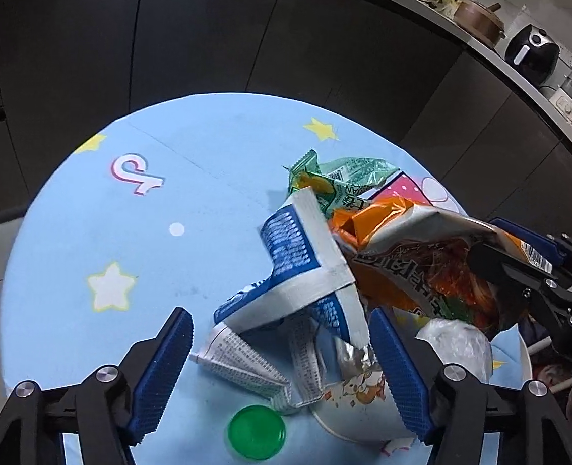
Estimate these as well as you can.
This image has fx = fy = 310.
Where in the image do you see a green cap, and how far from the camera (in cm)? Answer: (256, 431), 17 cm
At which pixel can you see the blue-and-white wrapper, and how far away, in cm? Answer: (292, 265), 15 cm
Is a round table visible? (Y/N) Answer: Y
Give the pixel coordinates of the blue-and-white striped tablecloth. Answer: not found
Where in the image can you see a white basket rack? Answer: white basket rack not found
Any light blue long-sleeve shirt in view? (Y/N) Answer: N
